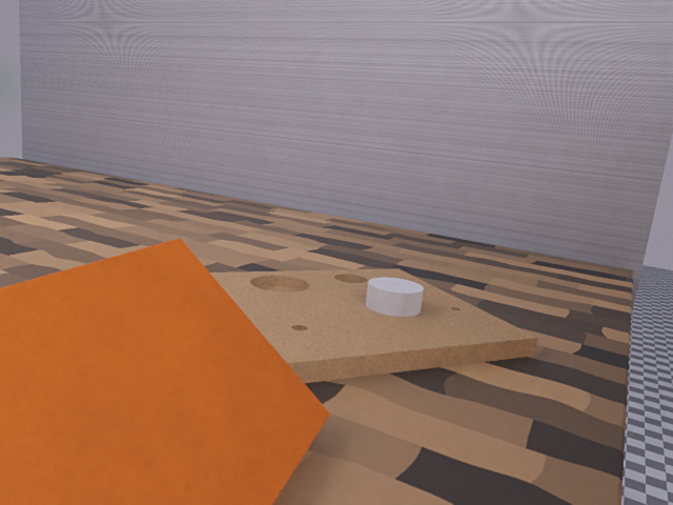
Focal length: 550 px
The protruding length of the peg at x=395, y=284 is 1.9 cm.
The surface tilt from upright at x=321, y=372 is 0°.
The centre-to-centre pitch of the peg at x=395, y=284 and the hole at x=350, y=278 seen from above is 8.4 cm.
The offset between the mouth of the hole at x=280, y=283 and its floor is 1.1 cm.
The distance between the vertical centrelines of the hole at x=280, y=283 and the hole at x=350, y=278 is 7.5 cm.
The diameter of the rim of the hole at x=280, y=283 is 5.2 cm.
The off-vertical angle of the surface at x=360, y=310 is 90°.
